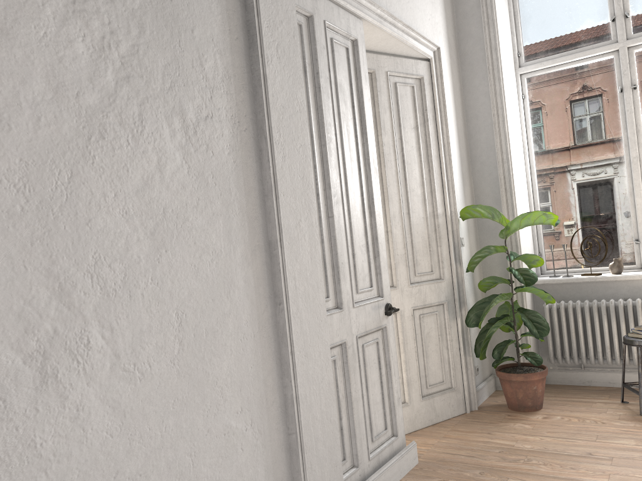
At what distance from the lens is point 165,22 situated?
6.86 feet

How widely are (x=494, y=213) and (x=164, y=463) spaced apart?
10.9 feet

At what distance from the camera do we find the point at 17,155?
62.2 inches

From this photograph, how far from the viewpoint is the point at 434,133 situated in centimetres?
439

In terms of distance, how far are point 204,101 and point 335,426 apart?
168 centimetres

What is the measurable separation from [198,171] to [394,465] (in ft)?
6.89

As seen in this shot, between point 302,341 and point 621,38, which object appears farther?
point 621,38

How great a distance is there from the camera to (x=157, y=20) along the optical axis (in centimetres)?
206

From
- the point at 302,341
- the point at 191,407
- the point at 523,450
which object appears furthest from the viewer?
the point at 523,450

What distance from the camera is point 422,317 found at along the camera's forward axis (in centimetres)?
422

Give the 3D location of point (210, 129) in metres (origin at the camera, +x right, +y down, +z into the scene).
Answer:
(-0.44, -0.47, 2.25)

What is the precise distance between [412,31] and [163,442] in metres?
3.31

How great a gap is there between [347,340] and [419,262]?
1.42m

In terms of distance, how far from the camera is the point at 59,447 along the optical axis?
1603 millimetres

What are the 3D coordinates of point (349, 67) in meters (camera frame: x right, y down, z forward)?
(0.17, -1.07, 3.35)

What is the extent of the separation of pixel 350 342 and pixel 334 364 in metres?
0.17

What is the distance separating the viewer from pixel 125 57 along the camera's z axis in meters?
1.92

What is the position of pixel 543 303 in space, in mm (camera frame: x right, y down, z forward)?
(1992, 520, 4969)

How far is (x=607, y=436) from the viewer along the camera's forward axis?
11.9ft

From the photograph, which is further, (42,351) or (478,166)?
(478,166)

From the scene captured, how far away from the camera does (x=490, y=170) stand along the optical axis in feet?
16.1

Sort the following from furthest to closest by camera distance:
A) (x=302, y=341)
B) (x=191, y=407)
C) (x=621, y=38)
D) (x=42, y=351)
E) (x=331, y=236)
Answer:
1. (x=621, y=38)
2. (x=331, y=236)
3. (x=302, y=341)
4. (x=191, y=407)
5. (x=42, y=351)

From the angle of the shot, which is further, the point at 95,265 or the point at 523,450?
the point at 523,450
